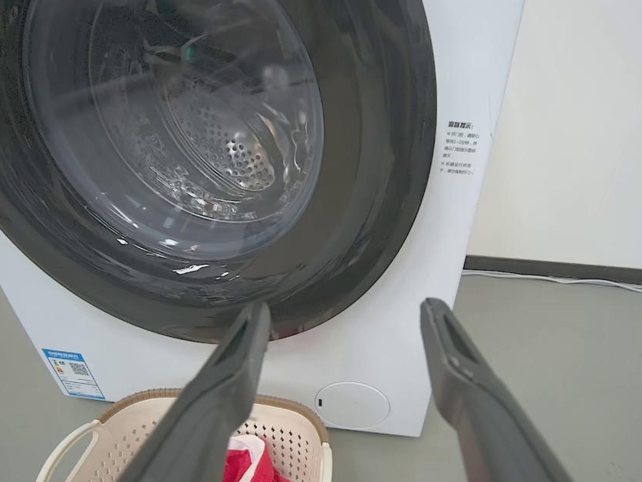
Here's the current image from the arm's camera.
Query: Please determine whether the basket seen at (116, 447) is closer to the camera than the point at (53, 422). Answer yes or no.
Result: Yes
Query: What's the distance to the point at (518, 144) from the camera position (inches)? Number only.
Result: 34.0
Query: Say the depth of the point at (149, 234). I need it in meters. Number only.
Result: 0.475
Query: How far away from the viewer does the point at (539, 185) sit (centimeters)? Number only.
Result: 90.1
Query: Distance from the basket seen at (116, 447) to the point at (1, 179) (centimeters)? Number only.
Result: 34.7
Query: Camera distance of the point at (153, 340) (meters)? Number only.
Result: 0.555
